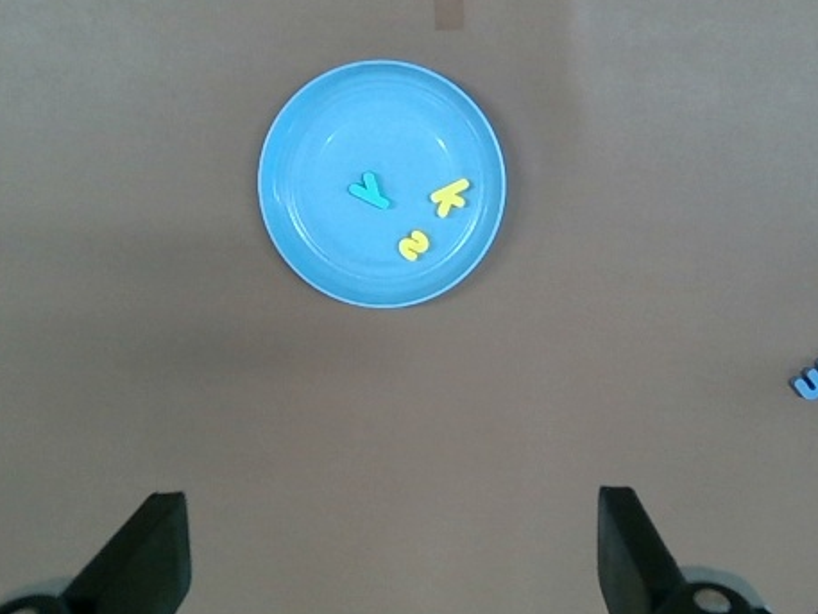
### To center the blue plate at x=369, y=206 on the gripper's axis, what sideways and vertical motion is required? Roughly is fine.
Left 2in, up 2in

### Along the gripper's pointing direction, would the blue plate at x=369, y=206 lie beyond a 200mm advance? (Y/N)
Y

